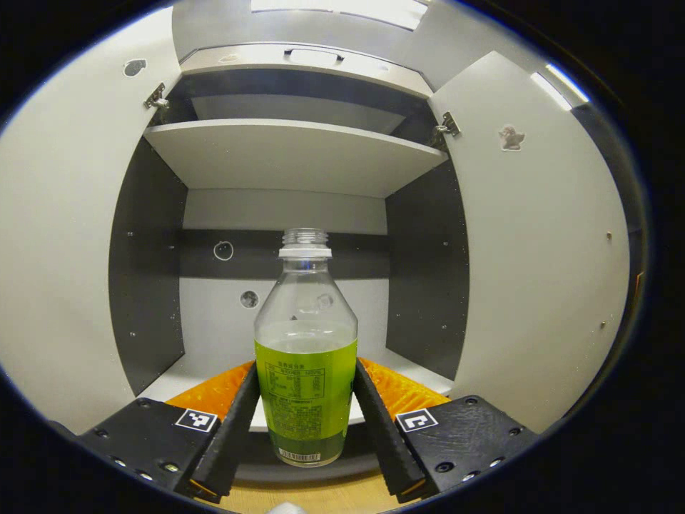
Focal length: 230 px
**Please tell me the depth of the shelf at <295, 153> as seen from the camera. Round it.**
~33 cm

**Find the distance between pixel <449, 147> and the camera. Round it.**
~32 cm

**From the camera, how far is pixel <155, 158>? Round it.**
~23 cm

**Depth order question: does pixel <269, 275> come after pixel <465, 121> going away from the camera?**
yes

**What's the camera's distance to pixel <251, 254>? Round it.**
~42 cm

